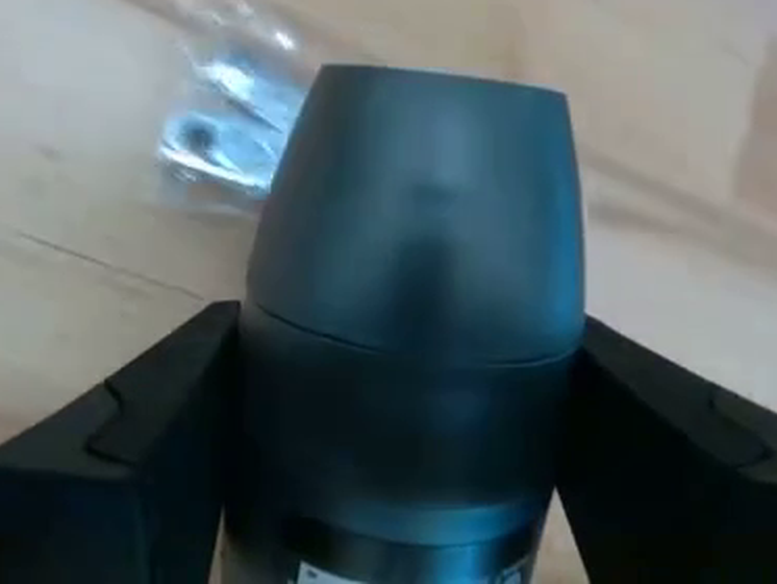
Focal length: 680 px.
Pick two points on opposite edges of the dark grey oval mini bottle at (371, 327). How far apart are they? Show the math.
Real size ≈ 4.2 cm
Edges: (238, 317), (579, 344)
Apparent size = √((579 − 238)² + (344 − 317)²) = 342 px
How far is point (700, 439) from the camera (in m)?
0.064
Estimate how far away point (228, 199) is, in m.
0.130
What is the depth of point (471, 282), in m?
0.074
